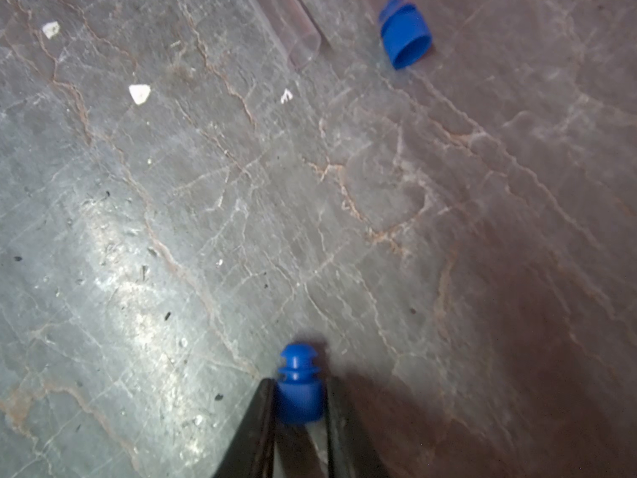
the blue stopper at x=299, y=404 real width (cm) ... 1.4
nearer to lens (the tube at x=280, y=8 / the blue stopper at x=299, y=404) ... blue stopper
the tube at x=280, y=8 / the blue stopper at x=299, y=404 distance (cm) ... 14.2
